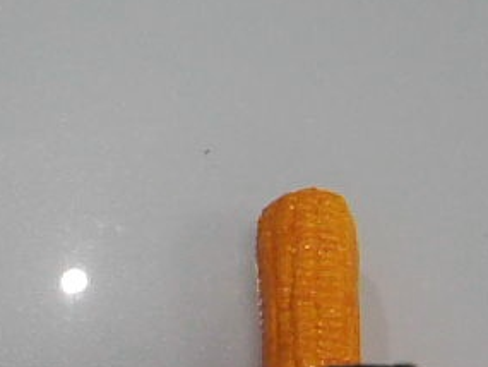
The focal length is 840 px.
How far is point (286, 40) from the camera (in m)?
0.478
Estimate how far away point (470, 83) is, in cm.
44.4
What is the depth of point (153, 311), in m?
0.389
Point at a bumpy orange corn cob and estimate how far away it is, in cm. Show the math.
Position in the image: (307, 247)
Opposite edges: (265, 353), (360, 351)
Apparent span = √((360 − 265)² + (353 − 351)²) = 95 px
Physical span ≈ 3.7 cm
Depth = focal length × physical span / apparent span = 840 × 3.7 / 95 = 32.7 cm
